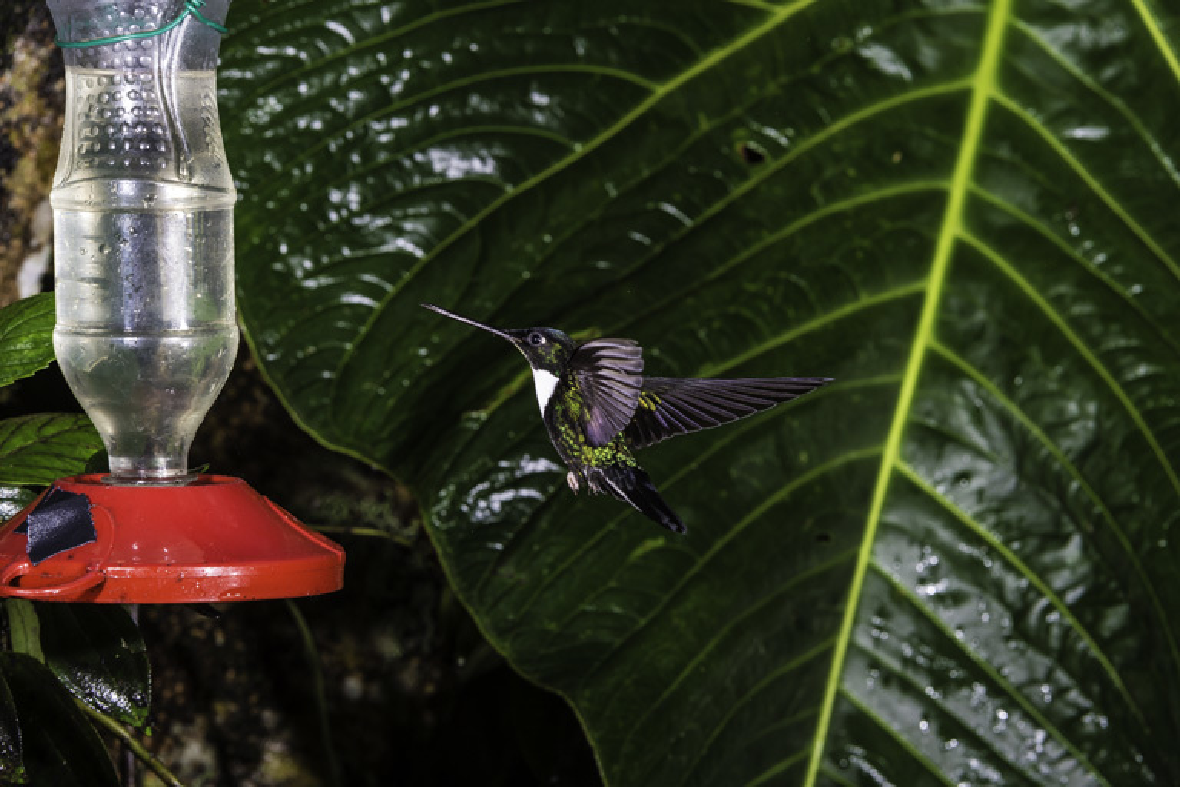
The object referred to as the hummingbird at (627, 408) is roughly 14.4 cm long.
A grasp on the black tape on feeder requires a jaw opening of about 2.8 cm.
